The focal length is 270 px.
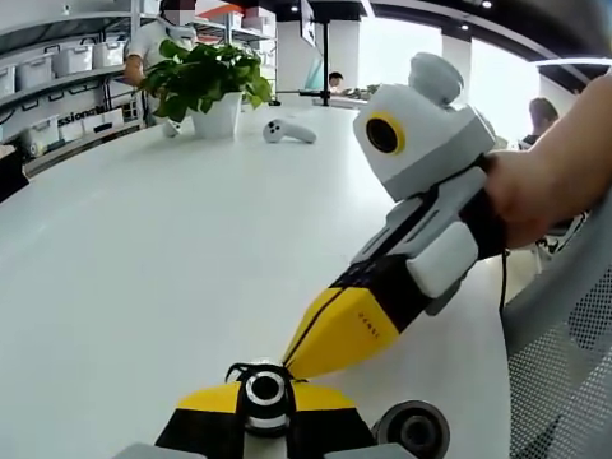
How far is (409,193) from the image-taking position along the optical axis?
0.539 feet

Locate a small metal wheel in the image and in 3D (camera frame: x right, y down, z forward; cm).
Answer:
(265, 389), at (-1.8, 7.7, 11.4)

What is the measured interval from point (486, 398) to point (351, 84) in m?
5.336

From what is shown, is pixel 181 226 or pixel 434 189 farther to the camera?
pixel 181 226

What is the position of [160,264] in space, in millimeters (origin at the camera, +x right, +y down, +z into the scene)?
(-132, 29, 219)

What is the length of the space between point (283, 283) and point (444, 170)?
0.143m

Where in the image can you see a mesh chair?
(587,374)

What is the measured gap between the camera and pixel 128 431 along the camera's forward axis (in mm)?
91

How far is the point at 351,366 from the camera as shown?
0.485 feet

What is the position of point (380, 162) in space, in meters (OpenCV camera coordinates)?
(0.048, -0.043, 0.164)

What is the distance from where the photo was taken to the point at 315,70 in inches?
67.83

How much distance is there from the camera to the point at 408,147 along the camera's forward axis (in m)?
0.141

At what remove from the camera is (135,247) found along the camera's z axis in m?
0.238

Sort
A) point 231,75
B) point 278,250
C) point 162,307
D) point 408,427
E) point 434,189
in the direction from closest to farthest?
point 408,427 < point 434,189 < point 162,307 < point 278,250 < point 231,75

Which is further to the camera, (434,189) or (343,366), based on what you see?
(434,189)

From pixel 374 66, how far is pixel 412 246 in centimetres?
535.4

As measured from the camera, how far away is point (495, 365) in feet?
0.474

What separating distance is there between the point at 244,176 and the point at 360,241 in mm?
232

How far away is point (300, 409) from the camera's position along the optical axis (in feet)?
0.263

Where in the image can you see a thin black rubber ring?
[239,369]
